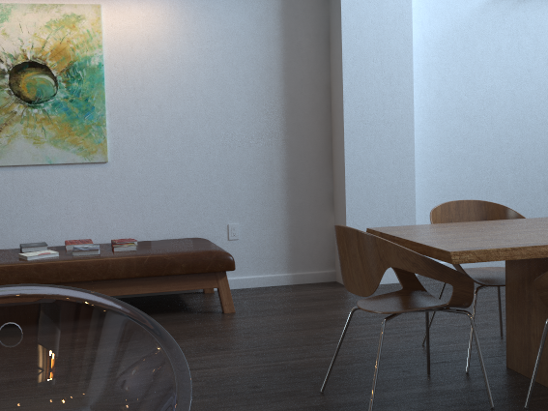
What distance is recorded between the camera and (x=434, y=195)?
7.33 metres

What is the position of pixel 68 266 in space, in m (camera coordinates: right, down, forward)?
(-1.37, 0.40, 5.72)

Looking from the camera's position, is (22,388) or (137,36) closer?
(22,388)

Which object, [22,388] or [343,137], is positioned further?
[343,137]

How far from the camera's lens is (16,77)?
6394mm

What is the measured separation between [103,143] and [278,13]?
174 cm

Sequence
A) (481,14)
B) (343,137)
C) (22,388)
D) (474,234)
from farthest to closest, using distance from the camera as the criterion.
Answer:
1. (481,14)
2. (343,137)
3. (474,234)
4. (22,388)

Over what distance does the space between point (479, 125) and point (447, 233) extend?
3532 mm

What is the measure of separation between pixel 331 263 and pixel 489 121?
186 cm

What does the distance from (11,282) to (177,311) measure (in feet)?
3.84

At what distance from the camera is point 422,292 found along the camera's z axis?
419 centimetres

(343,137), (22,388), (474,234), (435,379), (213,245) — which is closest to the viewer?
(22,388)

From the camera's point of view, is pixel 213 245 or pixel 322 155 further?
pixel 322 155

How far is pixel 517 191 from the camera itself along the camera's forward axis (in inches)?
296

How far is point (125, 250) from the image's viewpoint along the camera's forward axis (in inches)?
238

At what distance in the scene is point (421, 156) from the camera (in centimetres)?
727

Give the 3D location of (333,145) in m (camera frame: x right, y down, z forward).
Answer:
(0.49, -0.49, 7.03)

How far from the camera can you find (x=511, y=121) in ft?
24.5

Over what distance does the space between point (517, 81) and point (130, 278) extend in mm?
3832

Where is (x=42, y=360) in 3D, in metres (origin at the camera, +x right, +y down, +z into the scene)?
(-0.38, 0.26, 1.42)

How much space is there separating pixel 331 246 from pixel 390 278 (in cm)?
56

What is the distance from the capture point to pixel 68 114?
21.3 ft

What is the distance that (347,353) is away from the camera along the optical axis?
484 cm
